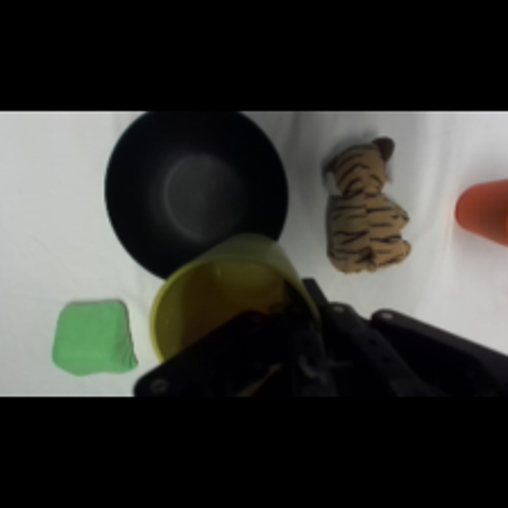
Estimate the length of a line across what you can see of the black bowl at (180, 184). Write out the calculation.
True size ≈ 16.5 cm
Opposite edges: (110, 212), (275, 154)
Size in the image = √((275 − 110)² + (212 − 154)²) = 175 px
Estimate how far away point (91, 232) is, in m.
0.334
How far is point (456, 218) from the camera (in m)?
0.337
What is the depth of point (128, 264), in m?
0.343
